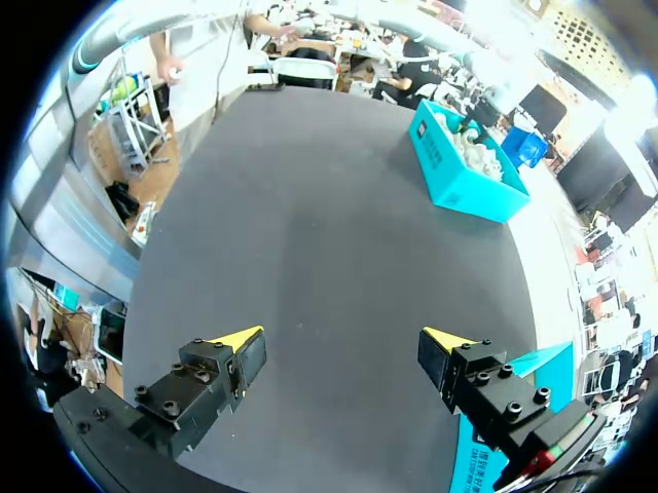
lens-to-point (441,315) distance - 14.8 in
point (192,336) distance from lens - 10.5 in
closest between point (189,334) and point (208,257) - point (189,334)
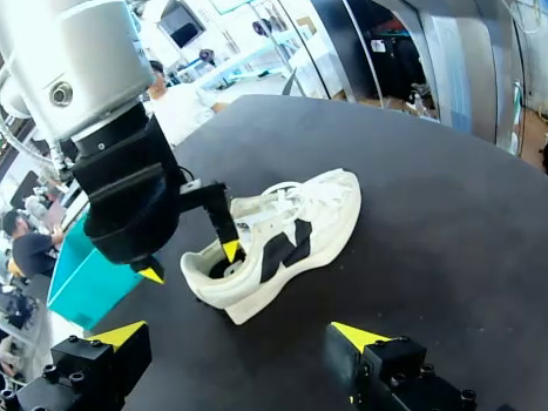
lens-to-point (332,48) distance - 68.8 in
point (279,247) distance from lens - 12.0 in
closest between point (227,67) and point (51,237) - point (51,237)
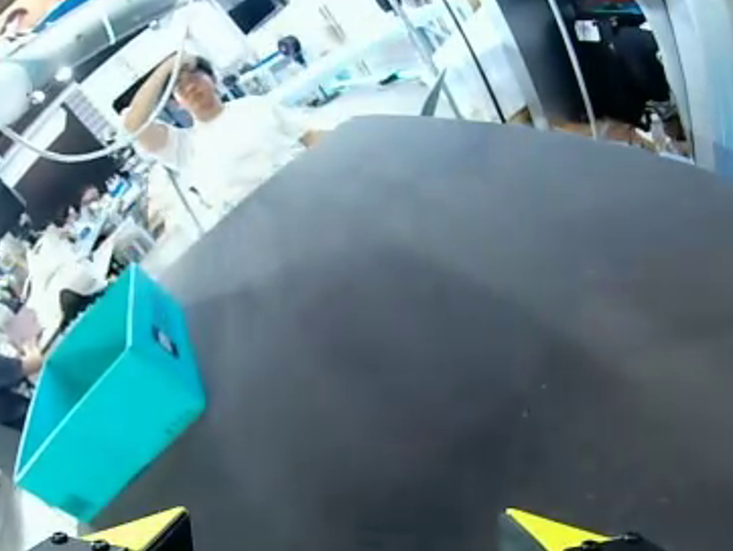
lens-to-point (177,242) distance - 99.0 in
point (600,206) distance from lens - 17.1 in
closest between point (271,312) and point (283,17) - point (271,312)
